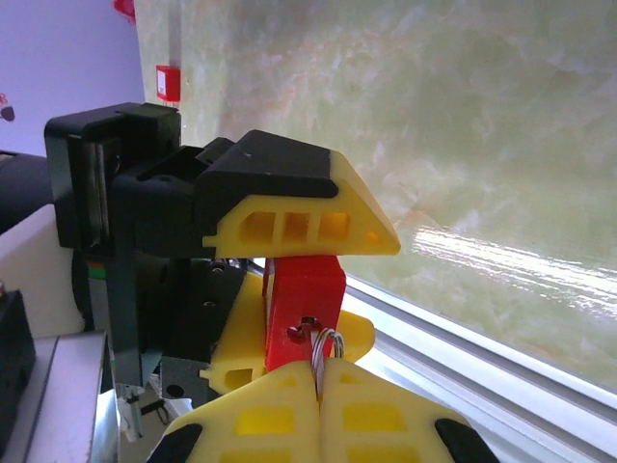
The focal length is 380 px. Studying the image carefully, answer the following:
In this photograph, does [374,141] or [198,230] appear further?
[374,141]

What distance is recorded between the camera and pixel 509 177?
0.731 ft

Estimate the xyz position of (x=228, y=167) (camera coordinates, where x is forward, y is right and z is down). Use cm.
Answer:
(9.9, -2.2, -1.7)

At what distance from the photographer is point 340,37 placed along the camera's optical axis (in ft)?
0.98

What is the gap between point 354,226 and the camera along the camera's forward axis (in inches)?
4.47

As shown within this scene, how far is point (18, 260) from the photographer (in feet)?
0.28

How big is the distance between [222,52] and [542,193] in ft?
1.23

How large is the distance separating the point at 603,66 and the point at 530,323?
0.15m

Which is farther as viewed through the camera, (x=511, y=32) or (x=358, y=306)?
(x=358, y=306)

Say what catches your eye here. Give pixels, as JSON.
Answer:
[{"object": "thin wire ring", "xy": [327, 345]}]

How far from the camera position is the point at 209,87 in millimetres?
472

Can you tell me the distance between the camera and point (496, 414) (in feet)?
0.86

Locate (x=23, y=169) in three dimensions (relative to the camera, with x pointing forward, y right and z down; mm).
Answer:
(119, -92, -20)

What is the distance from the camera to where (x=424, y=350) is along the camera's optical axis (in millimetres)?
298

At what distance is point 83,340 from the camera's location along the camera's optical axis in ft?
0.27

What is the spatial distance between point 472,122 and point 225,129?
0.32 m

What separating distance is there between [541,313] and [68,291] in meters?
0.24
